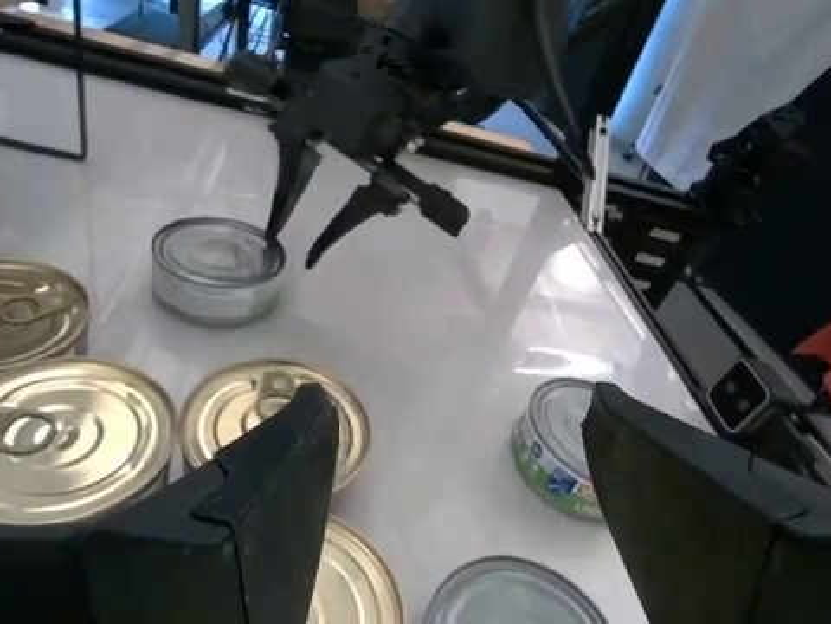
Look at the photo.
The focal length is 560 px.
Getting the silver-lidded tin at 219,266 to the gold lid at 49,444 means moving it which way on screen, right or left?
left
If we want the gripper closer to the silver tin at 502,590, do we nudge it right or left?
right
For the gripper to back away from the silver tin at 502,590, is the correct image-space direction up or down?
up
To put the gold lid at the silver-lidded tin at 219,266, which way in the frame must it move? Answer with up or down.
up
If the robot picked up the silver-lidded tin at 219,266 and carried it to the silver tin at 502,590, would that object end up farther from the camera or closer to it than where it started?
closer
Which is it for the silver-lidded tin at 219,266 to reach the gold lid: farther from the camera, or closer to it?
closer
